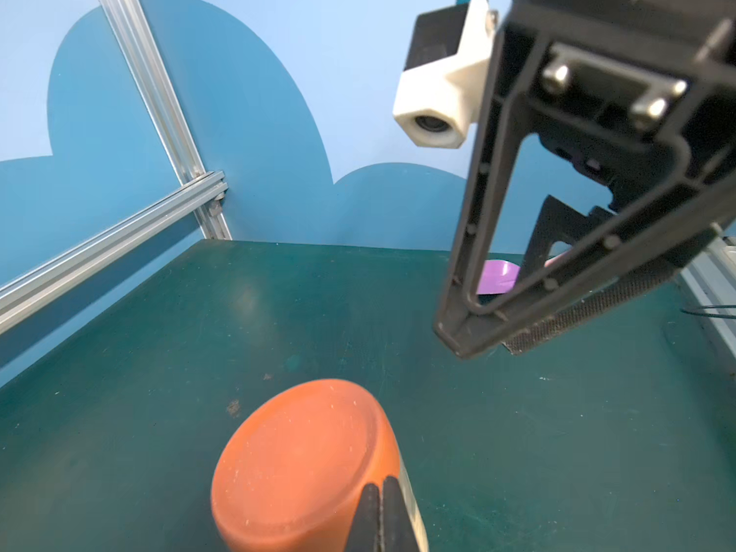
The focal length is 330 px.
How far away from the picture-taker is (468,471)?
0.23m

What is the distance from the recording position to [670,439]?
23.1 cm

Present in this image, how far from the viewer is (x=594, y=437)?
0.776ft

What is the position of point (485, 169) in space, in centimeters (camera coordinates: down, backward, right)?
(-2.9, -9.9, 3.5)

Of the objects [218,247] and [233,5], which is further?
[218,247]

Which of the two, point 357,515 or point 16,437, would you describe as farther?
point 16,437

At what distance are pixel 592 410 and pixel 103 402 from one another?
43.6 centimetres

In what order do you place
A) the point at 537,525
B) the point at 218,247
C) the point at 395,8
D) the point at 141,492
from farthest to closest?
the point at 218,247, the point at 395,8, the point at 141,492, the point at 537,525

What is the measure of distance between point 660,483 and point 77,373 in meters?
0.52

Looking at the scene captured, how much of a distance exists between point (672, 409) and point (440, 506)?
0.668 feet

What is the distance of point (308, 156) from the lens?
19.98 inches

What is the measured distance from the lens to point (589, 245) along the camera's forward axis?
0.270 ft

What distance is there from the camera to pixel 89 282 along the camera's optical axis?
1.431 feet

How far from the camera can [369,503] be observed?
0.263ft

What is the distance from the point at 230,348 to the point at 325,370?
111 millimetres

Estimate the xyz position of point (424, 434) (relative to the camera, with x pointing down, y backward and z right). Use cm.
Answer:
(11.8, -25.2, 4.5)

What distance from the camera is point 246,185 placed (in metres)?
0.56

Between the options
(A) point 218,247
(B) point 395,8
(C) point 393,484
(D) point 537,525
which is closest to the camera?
(C) point 393,484

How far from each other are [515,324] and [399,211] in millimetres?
423

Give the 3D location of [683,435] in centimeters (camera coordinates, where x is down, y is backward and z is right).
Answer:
(11.2, -23.2, 23.7)

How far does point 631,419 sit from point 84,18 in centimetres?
69.9

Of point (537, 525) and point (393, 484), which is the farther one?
point (537, 525)

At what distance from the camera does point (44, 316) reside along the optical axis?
0.40m
